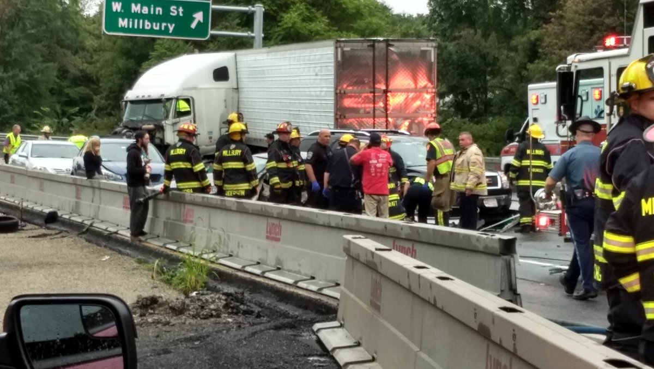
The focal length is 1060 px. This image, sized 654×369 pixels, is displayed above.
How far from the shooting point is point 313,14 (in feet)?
187

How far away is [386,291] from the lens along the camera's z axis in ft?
23.7

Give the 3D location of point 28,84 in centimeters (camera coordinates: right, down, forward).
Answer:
(-2005, -674, 7144)

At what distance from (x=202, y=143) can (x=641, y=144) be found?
28.2 metres

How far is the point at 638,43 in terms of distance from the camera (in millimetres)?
13914

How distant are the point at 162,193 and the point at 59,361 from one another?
43.8 feet

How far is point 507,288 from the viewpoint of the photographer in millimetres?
7867

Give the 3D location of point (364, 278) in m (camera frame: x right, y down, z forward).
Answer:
(0.28, 0.71, 8.05)

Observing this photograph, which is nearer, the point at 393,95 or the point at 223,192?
the point at 223,192

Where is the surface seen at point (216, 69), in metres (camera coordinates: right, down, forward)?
(-3.36, -3.48, 32.19)

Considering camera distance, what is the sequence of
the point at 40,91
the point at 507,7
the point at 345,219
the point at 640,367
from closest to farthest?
the point at 640,367, the point at 345,219, the point at 507,7, the point at 40,91

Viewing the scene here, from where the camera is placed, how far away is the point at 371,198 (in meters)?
15.0

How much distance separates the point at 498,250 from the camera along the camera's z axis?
794 centimetres

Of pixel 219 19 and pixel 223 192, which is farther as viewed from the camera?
pixel 219 19

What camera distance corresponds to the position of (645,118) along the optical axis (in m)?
5.01

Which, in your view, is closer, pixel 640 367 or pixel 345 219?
pixel 640 367

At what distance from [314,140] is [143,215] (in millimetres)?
5309

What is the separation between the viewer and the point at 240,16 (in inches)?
2255

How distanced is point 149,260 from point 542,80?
3148 cm

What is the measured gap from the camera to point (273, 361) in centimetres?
810

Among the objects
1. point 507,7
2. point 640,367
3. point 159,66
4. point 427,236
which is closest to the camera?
point 640,367

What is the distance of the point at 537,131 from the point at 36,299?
49.1 ft

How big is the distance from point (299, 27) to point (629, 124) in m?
50.9
